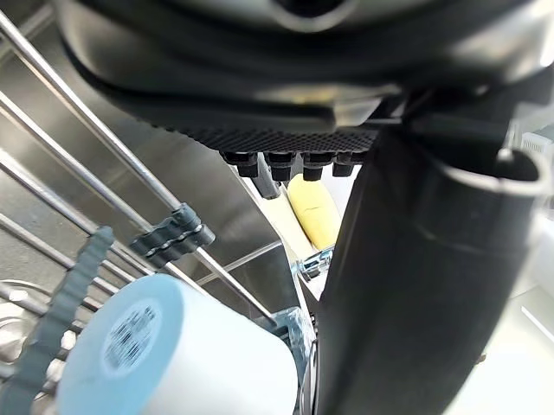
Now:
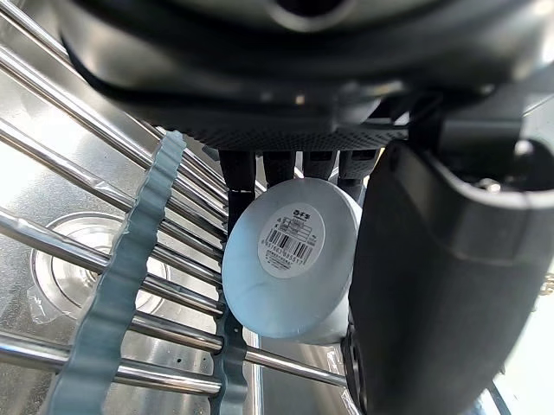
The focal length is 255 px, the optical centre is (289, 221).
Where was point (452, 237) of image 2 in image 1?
on the gripper
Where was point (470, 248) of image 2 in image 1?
on the gripper
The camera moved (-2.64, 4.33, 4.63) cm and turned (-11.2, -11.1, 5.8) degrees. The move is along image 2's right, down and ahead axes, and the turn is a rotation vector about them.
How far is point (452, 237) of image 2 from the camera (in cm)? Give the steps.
In image 1: it moves with the camera, so can't triangulate
Depth: about 4.1 cm
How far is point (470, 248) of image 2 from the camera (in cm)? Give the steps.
In image 1: it moves with the camera, so can't triangulate
Depth: about 4.0 cm
